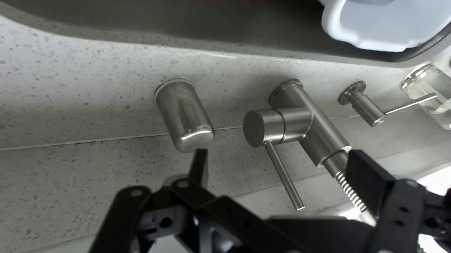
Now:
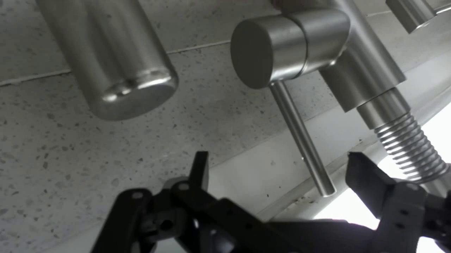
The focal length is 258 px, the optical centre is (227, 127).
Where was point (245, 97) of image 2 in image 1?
[253, 159]
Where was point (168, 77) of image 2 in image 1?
[210, 130]
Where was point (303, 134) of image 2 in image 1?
[283, 172]
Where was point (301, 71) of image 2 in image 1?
[283, 138]
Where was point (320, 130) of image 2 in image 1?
[308, 187]
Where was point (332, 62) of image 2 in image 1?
[304, 135]
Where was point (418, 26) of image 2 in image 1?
[374, 121]
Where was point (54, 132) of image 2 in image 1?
[142, 164]
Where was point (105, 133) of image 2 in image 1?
[168, 169]
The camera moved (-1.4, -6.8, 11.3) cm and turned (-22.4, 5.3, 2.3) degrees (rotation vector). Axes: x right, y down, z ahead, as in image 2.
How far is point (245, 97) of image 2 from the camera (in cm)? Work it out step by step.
Match in image 1: (253, 159)
Lens distortion: small
Without the rotation = (253, 159) rotated by (22.4, -5.3, -2.3) degrees = (228, 56)
Shift in y = 56 − 97 = -41 px
Pixels from centre = 56 − 127 = -71 px
Depth = (focal length × move down − pixels from centre × move ahead) / shift = (258 × (-6.8) − (-71) × 11.3) / (-41) = (-1754.4 − (-802.3)) / (-41) = -952.1 / (-41) = 23.2 cm
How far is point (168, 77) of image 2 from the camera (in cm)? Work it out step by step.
Match in image 1: (210, 130)
Lens distortion: small
Without the rotation = (210, 130) rotated by (22.4, -5.3, -2.3) degrees = (181, 25)
Shift in y = 25 − 77 = -52 px
Pixels from centre = 25 − 127 = -102 px
Depth = (focal length × move down − pixels from centre × move ahead) / shift = (258 × (-6.8) − (-102) × 11.3) / (-52) = (-1754.4 − (-1152.6)) / (-52) = -601.8 / (-52) = 11.6 cm
